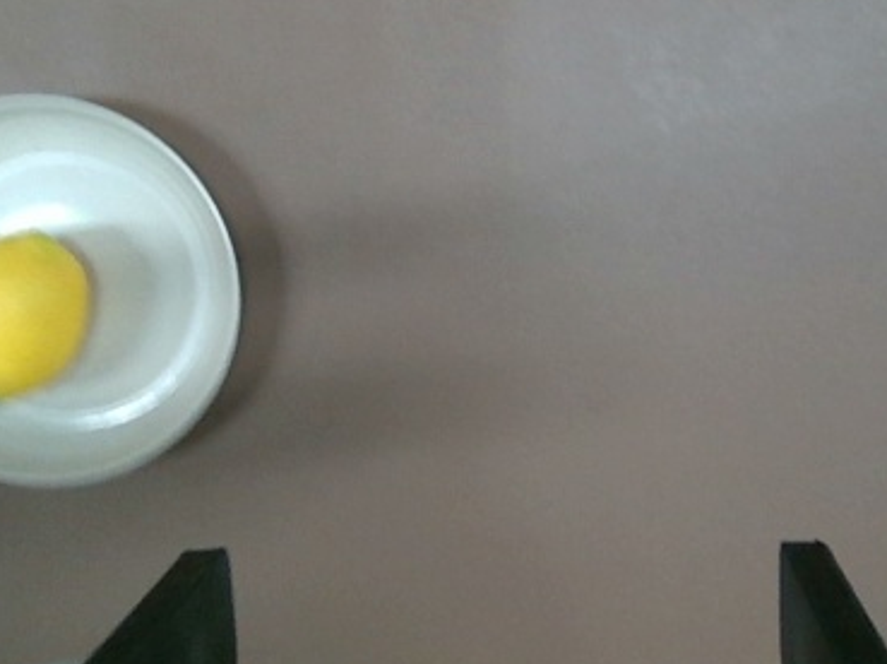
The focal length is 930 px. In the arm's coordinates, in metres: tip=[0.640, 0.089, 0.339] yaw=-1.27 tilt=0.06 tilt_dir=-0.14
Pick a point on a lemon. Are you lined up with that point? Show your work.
Lemon: pixel (13, 304)
Spot straight below the gripper: (529, 290)
Error right in the image ≈ -0.244 m
Error up in the image ≈ 0.006 m
Image right, in the arm's axes = (cos(yaw), sin(yaw)) = (cos(-1.27), sin(-1.27)) = (0.296, -0.955)
Image up, in the arm's axes = (-sin(yaw), cos(yaw)) = (0.955, 0.296)
Move = error right × image right + error up × image up = -0.244 × (0.296, -0.955) + 0.006 × (0.955, 0.296) = (-0.066, 0.235) m
Target = tip + move = (0.640, 0.089) + (-0.066, 0.235) = (0.574, 0.324) m
Length of the move = √((-0.066)² + 0.235²) = 0.244 m
Lined up (within 0.02 m)? 0.244 ≥ 0.02, so no
